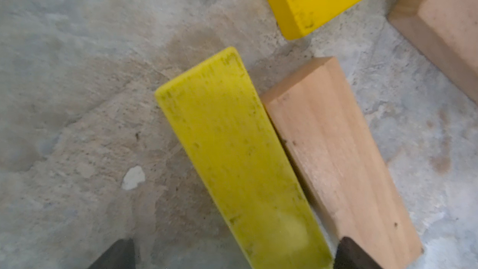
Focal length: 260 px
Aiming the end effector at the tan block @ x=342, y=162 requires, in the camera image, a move up.
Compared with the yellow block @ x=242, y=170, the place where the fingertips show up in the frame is lower.
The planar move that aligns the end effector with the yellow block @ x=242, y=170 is 0 cm to the right and 3 cm up.
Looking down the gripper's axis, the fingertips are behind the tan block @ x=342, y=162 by 1 cm.
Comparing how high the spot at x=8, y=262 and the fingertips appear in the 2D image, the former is lower.
